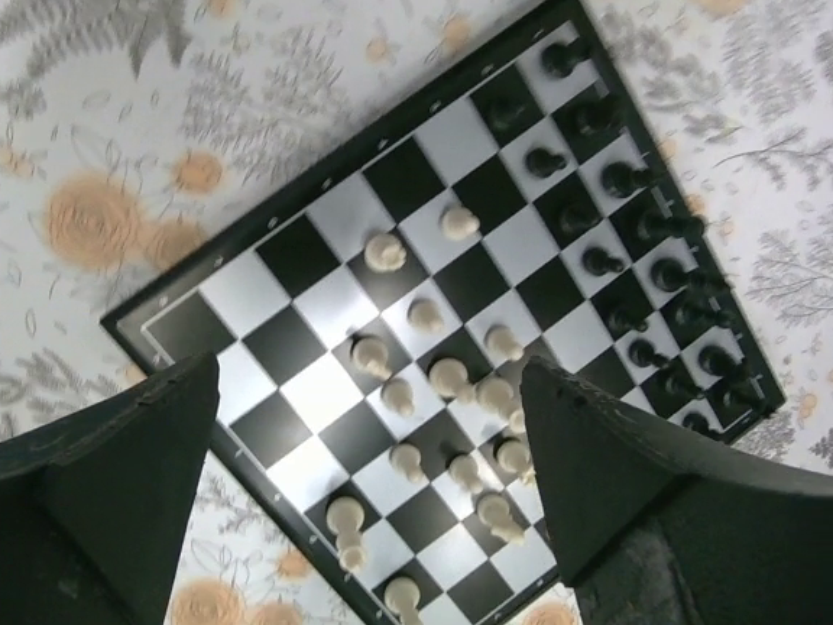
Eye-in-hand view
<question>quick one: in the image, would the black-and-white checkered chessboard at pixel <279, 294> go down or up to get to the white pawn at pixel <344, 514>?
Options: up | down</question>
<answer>down</answer>
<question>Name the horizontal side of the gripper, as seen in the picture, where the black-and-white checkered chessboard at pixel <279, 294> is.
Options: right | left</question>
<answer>left</answer>
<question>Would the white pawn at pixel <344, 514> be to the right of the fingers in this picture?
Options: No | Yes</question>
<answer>No</answer>
